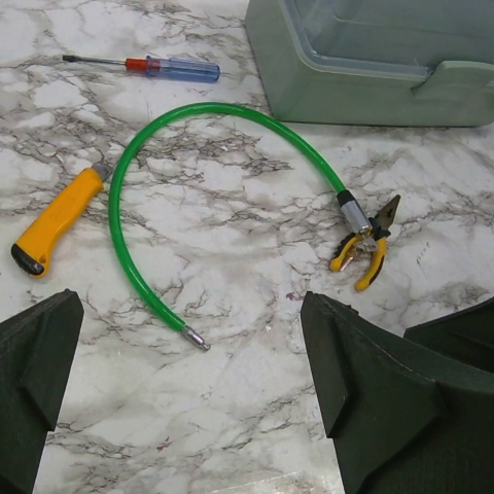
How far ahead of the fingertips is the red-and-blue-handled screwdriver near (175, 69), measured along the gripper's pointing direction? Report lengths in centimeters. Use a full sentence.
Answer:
In the pointing direction, the distance still to close between the jaws and the red-and-blue-handled screwdriver near (175, 69) is 42.1 cm.
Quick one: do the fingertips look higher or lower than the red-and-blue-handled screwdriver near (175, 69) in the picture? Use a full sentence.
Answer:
In the picture, the fingertips appear lower than the red-and-blue-handled screwdriver near (175, 69).
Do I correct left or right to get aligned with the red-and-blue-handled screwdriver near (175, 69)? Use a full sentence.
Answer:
For alignment with the red-and-blue-handled screwdriver near (175, 69), the direction of travel is left.
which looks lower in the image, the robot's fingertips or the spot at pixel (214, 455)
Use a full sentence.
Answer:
In the image, the spot at pixel (214, 455) appears lower than the robot's fingertips.
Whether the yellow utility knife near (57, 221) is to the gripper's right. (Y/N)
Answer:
N
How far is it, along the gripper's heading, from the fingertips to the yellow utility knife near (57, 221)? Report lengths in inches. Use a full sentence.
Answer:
The fingertips would come level with the yellow utility knife near (57, 221) after a forward move of 7.4 in.
